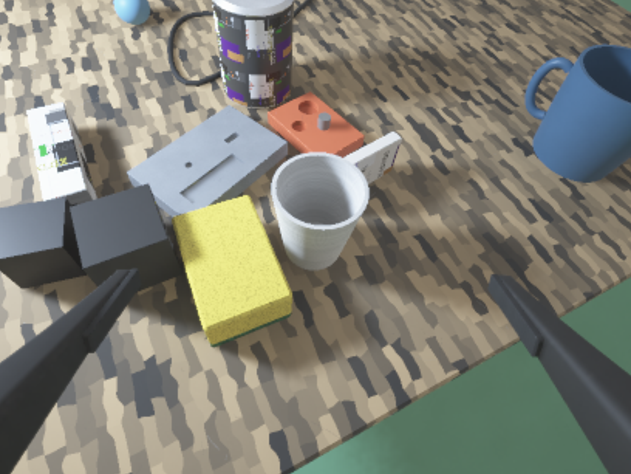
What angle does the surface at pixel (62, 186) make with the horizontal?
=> About 1°.
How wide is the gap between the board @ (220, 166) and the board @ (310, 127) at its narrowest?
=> About 1 cm.
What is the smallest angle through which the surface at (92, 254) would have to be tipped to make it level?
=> About 0°.
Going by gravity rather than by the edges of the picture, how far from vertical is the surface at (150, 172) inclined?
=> About 90°.
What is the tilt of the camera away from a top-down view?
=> About 32°.
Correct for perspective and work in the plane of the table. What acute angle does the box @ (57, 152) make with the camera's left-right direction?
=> About 62°.
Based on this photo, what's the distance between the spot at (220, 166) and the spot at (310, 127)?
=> About 10 cm.
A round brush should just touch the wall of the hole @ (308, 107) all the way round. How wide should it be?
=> About 2 cm.
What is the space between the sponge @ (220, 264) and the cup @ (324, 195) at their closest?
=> About 1 cm.
